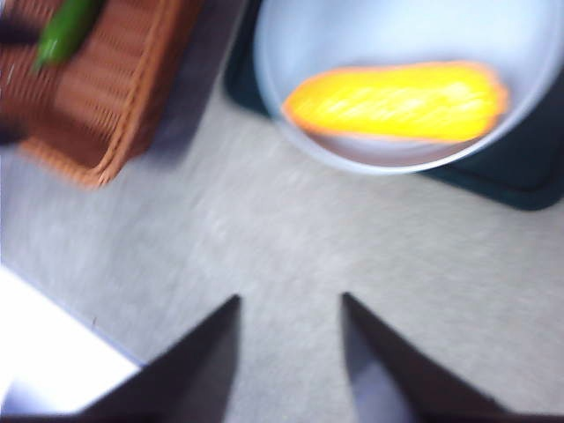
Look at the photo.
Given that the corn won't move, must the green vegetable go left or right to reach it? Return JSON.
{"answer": "right"}
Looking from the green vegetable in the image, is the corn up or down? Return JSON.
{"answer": "down"}
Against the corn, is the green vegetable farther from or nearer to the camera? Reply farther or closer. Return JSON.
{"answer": "farther"}
